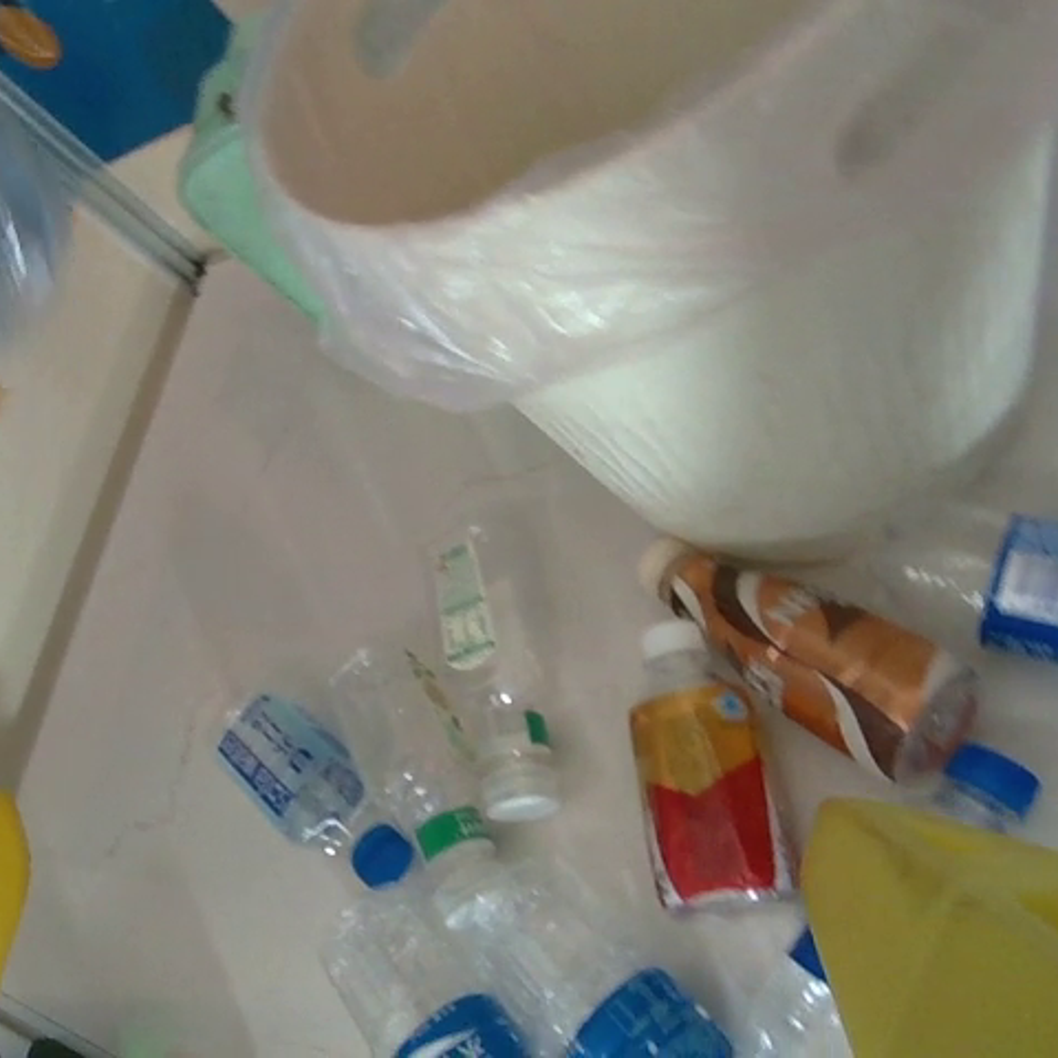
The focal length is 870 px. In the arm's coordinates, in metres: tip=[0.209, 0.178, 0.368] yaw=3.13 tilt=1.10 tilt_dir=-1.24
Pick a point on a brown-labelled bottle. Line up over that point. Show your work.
Brown-labelled bottle: at (823, 668)
Spot straight below the gripper: (894, 980)
Error right in the image ≈ 0.009 m, ignoring height (the point only appears left of the landing spot because of the viewpoint)
Error up in the image ≈ 0.112 m
Image right, in the arm's axes = (cos(yaw), sin(yaw)) = (cos(3.13), sin(3.13)) = (-1.000, 0.012)
Image up, in the arm's axes = (-sin(yaw), cos(yaw)) = (-0.012, -1.000)
Move = error right · image right + error up · image up = 0.009 · (-1.000, 0.012) + 0.112 · (-0.012, -1.000) = (-0.010, -0.112) m
Target = tip + move = (0.209, 0.178) + (-0.010, -0.112) = (0.199, 0.066) m
Length of the move = √((-0.010)² + (-0.112)²) = 0.112 m
Lined up before the move (within 0.02 m)? 0.112 ≥ 0.02, so no
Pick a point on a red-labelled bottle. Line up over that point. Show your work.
Red-labelled bottle: at (706, 799)
Spot straight below the gripper: (894, 980)
Error right in the image ≈ -0.049 m
Error up in the image ≈ 0.067 m
Image right, in the arm's axes = (cos(yaw), sin(yaw)) = (cos(3.13), sin(3.13)) = (-1.000, 0.012)
Image up, in the arm's axes = (-sin(yaw), cos(yaw)) = (-0.012, -1.000)
Move = error right · image right + error up · image up = -0.049 · (-1.000, 0.012) + 0.067 · (-0.012, -1.000) = (0.048, -0.068) m
Target = tip + move = (0.209, 0.178) + (0.048, -0.068) = (0.257, 0.110) m
Length of the move = √(0.048² + (-0.068)²) = 0.083 m
Lined up before the move (within 0.02 m)? 0.083 ≥ 0.02, so no
